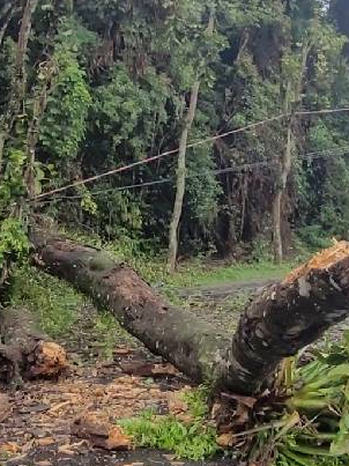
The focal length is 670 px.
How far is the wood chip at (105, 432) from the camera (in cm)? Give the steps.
Endpoints: (75, 419), (130, 448)
Physical size ≈ 34.8 cm
Size in the image = √((130 − 75)² + (448 − 419)²) = 62 px
Depth = focal length × physical size ÷ size in the image = 670 × 34.8 ÷ 62 = 376.1 cm
